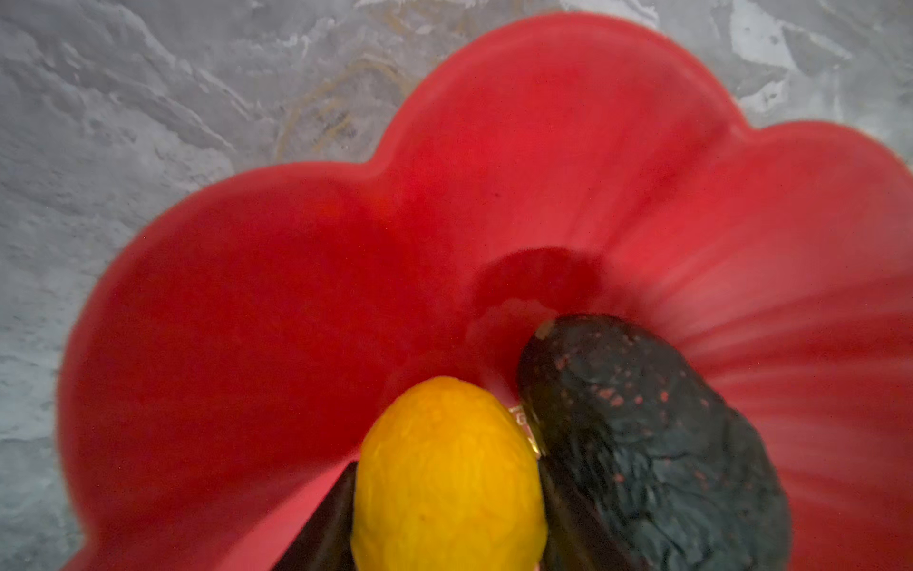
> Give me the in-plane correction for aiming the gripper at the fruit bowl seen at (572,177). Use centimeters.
right: 3.5 cm, then up: 7.5 cm
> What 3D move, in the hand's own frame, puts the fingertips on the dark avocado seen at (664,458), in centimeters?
right: 5.1 cm, then up: 2.3 cm, then back: 1.2 cm
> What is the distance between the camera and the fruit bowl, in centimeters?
~8.6 cm
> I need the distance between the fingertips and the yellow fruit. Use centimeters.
~2.9 cm
